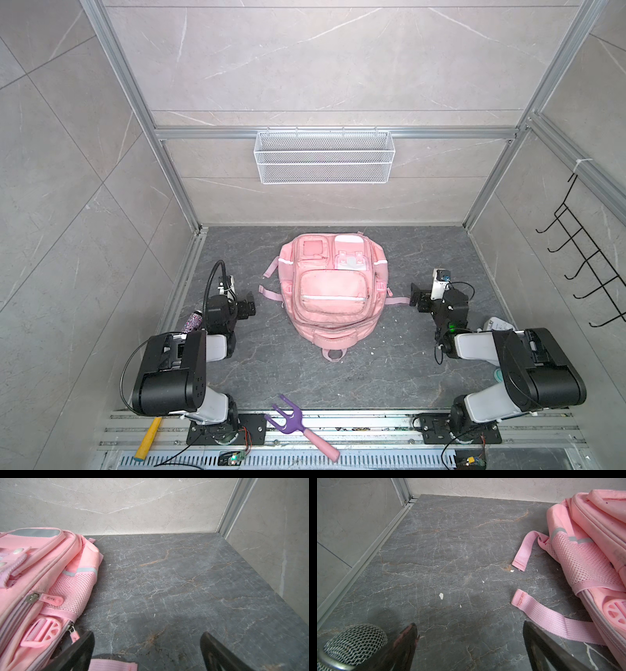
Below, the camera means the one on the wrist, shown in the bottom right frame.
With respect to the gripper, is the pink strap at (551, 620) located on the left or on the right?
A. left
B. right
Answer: B.
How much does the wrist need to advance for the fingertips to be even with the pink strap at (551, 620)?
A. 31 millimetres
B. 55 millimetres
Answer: A.
